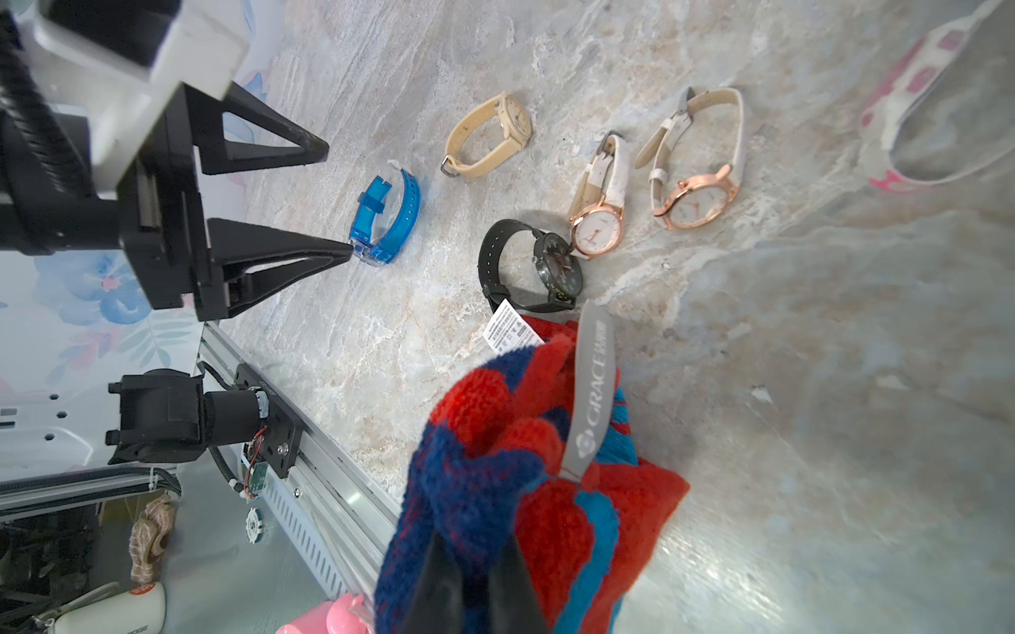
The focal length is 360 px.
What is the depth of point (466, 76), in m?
0.31
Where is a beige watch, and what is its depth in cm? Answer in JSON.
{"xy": [502, 106], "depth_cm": 24.4}
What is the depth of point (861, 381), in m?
0.15
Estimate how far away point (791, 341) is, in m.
0.17
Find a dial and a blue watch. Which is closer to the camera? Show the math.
Dial: pixel (597, 232), depth ≈ 21.1 cm
Blue watch: pixel (378, 254), depth ≈ 32.8 cm
Comparison: 21.1 < 32.8
Closer to the camera: dial
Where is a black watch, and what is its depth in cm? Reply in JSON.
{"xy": [558, 269], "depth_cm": 21.6}
